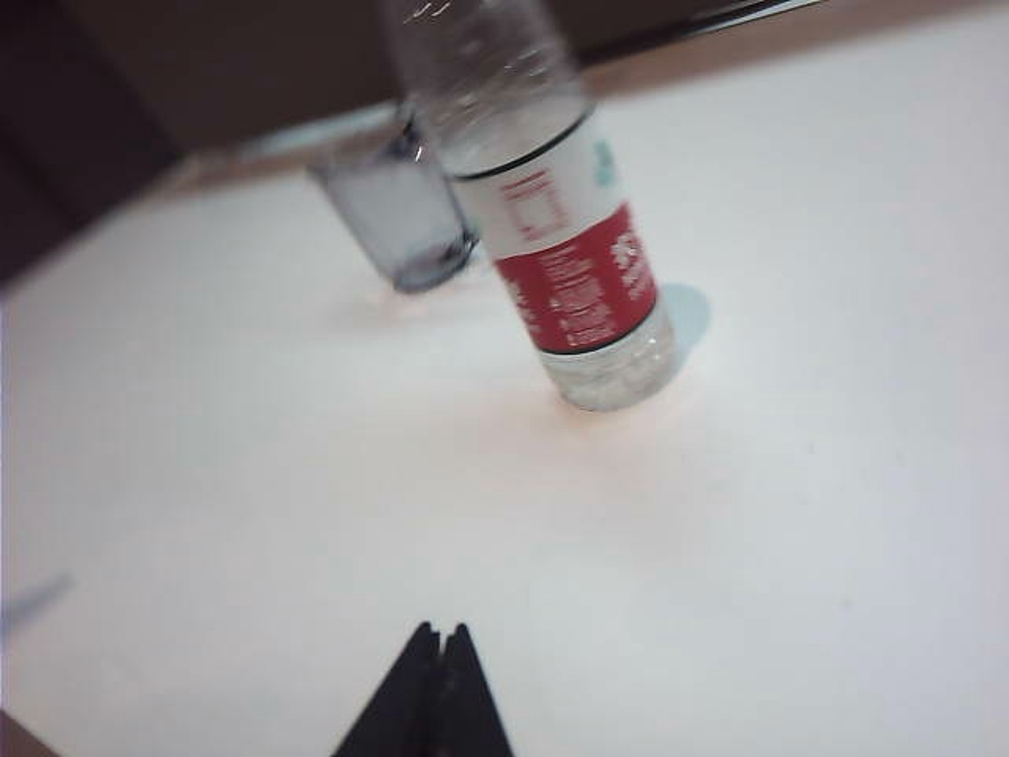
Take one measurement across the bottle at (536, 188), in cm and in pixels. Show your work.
Actual size ≈ 5.6 cm
Edge pixels: (473, 218), (610, 154)
Size in pixels = sqrt((610 - 473)^2 + (218 - 154)^2) = 151 px
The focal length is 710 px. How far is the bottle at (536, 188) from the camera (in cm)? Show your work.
Depth = focal length * actual size / size in pixels = 710 * 5.6 / 151 = 26.3 cm
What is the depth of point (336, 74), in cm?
87.2
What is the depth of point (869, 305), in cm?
31.3
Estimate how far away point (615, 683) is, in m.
0.236
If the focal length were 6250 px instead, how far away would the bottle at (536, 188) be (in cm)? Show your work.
Depth = focal length * actual size / size in pixels = 6250 * 5.6 / 151 = 231.8 cm
